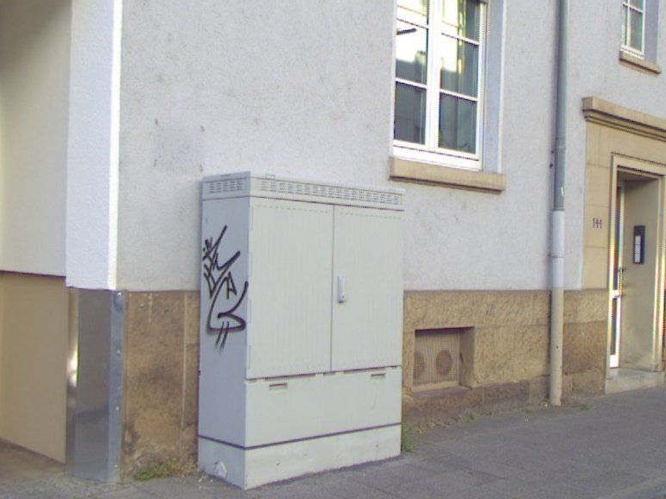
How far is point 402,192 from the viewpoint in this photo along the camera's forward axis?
6.85 meters

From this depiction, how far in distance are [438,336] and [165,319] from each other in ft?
9.52

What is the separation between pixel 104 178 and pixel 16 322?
1.67 m

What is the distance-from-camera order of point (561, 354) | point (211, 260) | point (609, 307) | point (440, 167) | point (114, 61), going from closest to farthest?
point (114, 61) → point (211, 260) → point (440, 167) → point (561, 354) → point (609, 307)

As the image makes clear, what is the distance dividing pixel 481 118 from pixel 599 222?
6.65 ft

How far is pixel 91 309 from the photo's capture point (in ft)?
16.9

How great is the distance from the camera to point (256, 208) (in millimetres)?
5123

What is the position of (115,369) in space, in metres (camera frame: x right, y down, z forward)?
(-1.29, 0.69, 5.05)

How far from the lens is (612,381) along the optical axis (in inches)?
363

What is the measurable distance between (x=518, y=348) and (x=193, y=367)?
143 inches

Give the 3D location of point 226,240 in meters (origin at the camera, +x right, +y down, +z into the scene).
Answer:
(-0.65, -0.05, 5.27)

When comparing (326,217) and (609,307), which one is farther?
(609,307)

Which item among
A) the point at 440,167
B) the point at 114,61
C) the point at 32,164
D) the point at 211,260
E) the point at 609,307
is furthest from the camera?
the point at 609,307

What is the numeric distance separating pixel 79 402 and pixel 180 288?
0.90m

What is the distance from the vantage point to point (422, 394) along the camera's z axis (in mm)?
7031

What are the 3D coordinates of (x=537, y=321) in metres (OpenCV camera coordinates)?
(1.95, 0.66, 8.16)

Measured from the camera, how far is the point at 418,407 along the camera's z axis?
6972mm

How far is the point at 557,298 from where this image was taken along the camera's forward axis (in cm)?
827

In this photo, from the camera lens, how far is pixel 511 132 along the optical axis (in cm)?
789

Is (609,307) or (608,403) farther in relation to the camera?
(609,307)

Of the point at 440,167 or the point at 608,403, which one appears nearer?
the point at 440,167

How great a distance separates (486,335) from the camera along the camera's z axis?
761cm

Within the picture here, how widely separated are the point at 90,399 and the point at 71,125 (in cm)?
162
